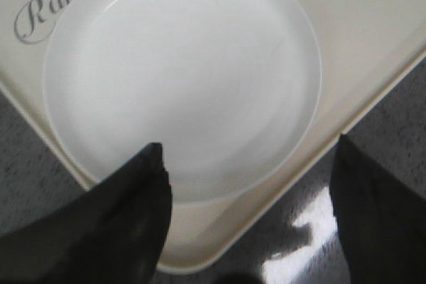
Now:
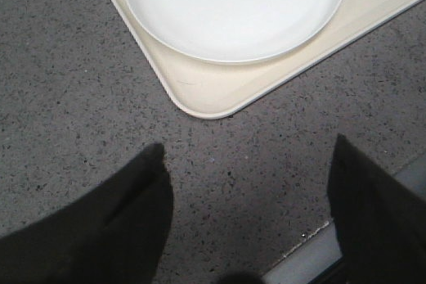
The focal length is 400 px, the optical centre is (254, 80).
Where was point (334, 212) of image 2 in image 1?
on the gripper
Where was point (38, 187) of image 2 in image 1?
out of view
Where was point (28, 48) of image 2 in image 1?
out of view
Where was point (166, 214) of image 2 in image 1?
on the gripper
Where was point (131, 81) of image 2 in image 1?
hidden
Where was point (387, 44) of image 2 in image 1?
[375, 130]
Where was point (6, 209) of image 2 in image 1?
out of view
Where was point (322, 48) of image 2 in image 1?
[305, 149]
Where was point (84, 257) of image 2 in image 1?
on the gripper
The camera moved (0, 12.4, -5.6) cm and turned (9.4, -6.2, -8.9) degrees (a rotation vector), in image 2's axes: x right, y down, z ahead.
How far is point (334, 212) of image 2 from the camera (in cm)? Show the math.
Match in image 1: it moves with the camera, so can't triangulate
Depth by eye ≈ 11.5 cm
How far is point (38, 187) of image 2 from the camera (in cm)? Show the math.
Match in image 1: out of view, so can't triangulate
Depth by eye ≈ 27.3 cm
